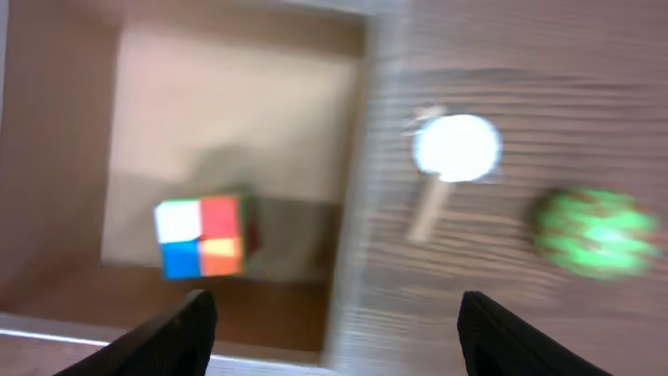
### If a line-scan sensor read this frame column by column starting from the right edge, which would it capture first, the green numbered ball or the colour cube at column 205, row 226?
the green numbered ball

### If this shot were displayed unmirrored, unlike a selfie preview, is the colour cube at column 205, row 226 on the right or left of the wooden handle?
left

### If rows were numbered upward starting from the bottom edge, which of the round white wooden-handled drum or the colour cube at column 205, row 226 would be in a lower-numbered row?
the colour cube

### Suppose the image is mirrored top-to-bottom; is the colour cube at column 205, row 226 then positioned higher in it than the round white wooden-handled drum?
yes

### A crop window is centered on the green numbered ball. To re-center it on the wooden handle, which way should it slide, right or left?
left

